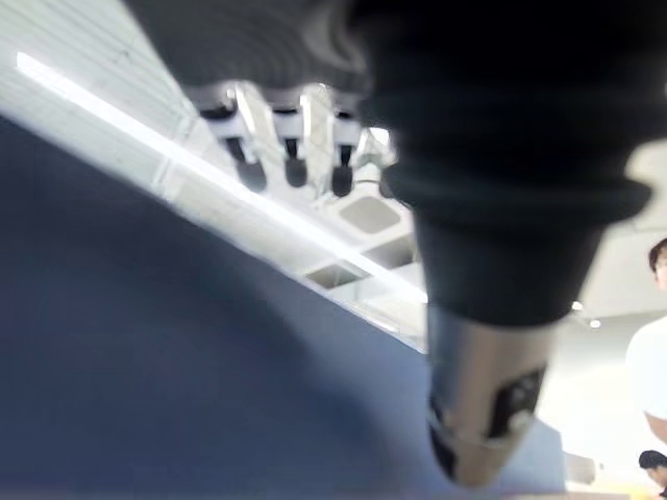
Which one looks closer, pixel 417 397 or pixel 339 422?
pixel 339 422

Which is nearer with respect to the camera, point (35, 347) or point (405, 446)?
point (35, 347)

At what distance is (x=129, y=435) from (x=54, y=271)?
4.3 centimetres

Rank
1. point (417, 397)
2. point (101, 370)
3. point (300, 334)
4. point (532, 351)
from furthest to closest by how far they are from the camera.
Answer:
point (417, 397)
point (300, 334)
point (101, 370)
point (532, 351)

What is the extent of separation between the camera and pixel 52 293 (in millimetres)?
80

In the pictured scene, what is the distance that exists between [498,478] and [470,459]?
7.8 cm

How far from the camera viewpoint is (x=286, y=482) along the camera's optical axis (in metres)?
0.074

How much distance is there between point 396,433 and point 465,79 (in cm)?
10.0

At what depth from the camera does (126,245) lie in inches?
3.03

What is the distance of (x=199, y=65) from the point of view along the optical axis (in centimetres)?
6.8

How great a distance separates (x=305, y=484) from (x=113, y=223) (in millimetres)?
79

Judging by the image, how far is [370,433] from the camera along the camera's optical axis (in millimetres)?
95

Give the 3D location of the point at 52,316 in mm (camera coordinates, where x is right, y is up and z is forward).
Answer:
(-70, -14, 76)

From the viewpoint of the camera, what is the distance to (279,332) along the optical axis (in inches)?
3.62

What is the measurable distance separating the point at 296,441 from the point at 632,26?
0.097 meters

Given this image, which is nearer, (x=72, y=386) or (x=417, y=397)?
(x=72, y=386)

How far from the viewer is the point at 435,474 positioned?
0.103 metres

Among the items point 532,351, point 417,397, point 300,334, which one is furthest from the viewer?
point 417,397

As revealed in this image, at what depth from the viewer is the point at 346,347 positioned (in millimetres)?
105

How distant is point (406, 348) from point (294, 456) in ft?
0.196

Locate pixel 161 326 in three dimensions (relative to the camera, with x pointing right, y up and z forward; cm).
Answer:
(-5.2, -2.0, 9.1)

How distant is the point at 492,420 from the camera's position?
0.206 ft

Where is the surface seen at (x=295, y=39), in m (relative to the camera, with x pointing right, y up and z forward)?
(-0.008, 0.036, 0.052)
